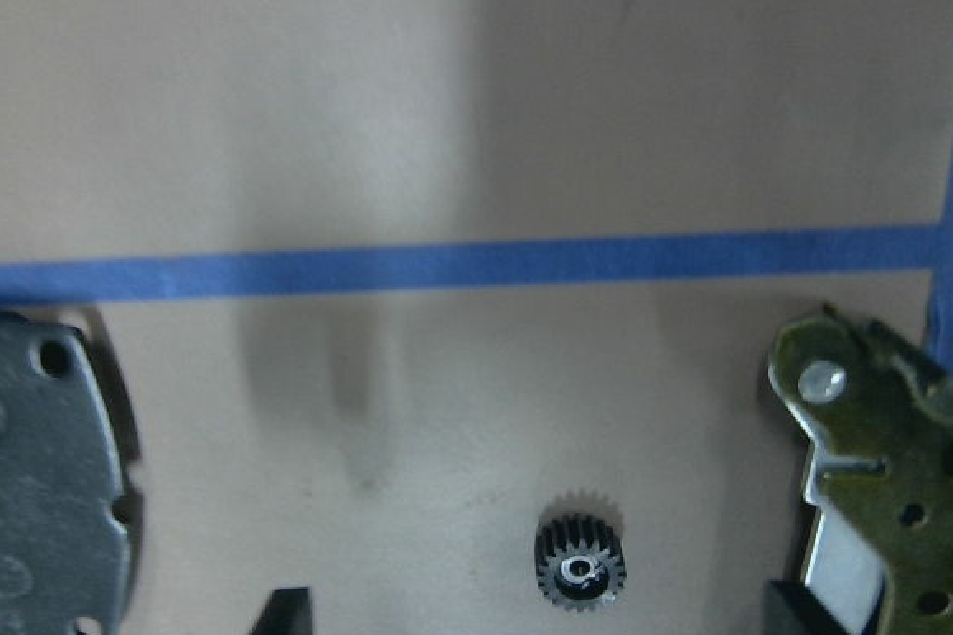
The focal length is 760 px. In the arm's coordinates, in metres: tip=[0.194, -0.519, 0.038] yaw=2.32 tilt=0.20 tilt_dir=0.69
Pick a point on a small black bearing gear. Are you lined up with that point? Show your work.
Small black bearing gear: at (581, 573)
Spot straight below the gripper: (526, 528)
Error right in the picture ≈ 0.012 m
Error up in the picture ≈ -0.009 m
Picture right, in the arm's axes = (cos(yaw), sin(yaw)) = (cos(2.32), sin(2.32)) = (-0.681, 0.732)
Picture up, in the arm's axes = (-sin(yaw), cos(yaw)) = (-0.732, -0.681)
Move = error right × picture right + error up × picture up = 0.012 × (-0.681, 0.732) + (-0.009) × (-0.732, -0.681) = (-0.002, 0.015) m
Goal = tip + move = (0.194, -0.519) + (-0.002, 0.015) = (0.192, -0.504) m
Distance to move = √((-0.002)² + 0.015²) = 0.015 m
Lined up (within 0.02 m)? 0.015 < 0.02, so yes
